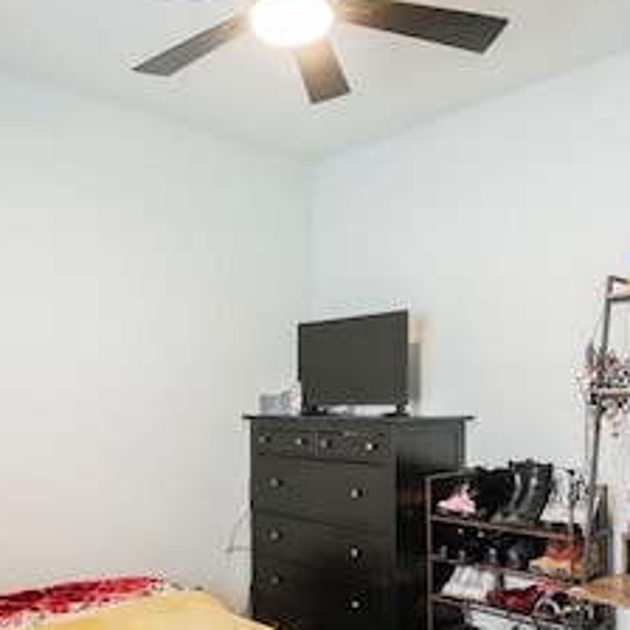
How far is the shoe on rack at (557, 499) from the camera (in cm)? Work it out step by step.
Opposite edges: (565, 468), (554, 524)
Real size ≈ 22.8 cm
Apparent size = √((565 - 554)² + (524 - 468)²) = 57 px
Focal length ≈ 730 px
Distance from the camera = focal length · real size / apparent size = 730 · 22.8 / 57 = 292.0 cm
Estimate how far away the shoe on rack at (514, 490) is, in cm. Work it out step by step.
Opposite edges: (518, 460), (510, 520)
Real size ≈ 24.7 cm
Apparent size = √((518 - 510)² + (520 - 460)²) = 61 px
Distance from the camera = focal length · real size / apparent size = 730 · 24.7 / 61 = 295.6 cm
